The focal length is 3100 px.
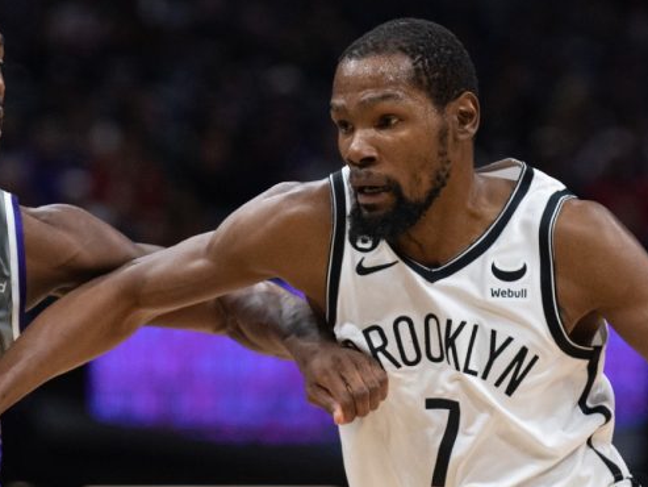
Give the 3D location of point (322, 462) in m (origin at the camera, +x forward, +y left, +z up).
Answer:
(18.10, 0.01, -1.28)

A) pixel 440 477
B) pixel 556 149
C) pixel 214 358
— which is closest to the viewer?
pixel 440 477

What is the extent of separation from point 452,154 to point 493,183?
0.28m

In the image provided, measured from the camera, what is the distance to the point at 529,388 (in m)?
8.50

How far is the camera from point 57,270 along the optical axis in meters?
9.22

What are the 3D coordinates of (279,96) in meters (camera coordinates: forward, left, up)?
(22.79, 0.33, 1.08)

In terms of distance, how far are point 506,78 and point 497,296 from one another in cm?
1548

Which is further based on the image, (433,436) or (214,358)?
(214,358)

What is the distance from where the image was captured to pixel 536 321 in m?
8.49

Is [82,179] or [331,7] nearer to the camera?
[82,179]

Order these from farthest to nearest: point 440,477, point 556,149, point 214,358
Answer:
point 556,149, point 214,358, point 440,477

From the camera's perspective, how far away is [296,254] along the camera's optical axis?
8.84m

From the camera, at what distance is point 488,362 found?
850 cm

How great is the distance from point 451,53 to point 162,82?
1456cm

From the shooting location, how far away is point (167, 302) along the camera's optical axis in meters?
8.96

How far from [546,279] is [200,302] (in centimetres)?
128

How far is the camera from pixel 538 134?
901 inches

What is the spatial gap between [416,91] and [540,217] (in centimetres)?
51

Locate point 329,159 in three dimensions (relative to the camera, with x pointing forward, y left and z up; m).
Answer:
(21.72, -0.04, 0.58)

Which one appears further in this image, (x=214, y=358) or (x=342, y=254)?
(x=214, y=358)

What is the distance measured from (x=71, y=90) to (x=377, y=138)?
13.7 meters

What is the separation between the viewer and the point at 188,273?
351 inches

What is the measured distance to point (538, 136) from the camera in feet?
75.0
